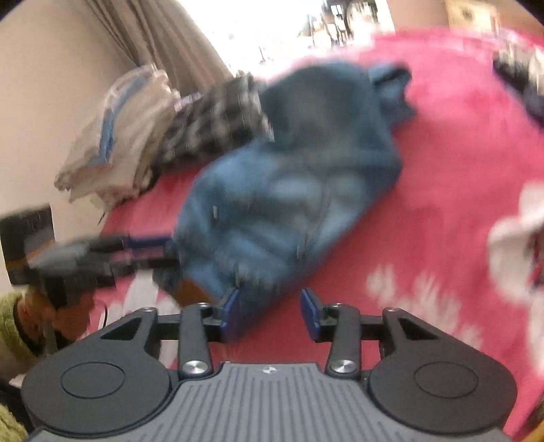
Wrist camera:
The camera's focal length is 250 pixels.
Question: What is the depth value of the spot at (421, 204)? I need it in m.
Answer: about 0.255 m

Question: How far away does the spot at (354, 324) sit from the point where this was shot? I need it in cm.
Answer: about 7.9 cm

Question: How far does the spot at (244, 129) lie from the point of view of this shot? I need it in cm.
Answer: about 42.0 cm

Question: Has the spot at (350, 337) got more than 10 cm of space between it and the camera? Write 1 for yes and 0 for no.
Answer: 0

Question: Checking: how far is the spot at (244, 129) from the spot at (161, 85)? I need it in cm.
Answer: about 35.9 cm

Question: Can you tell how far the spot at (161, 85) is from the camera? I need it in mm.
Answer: about 558 mm

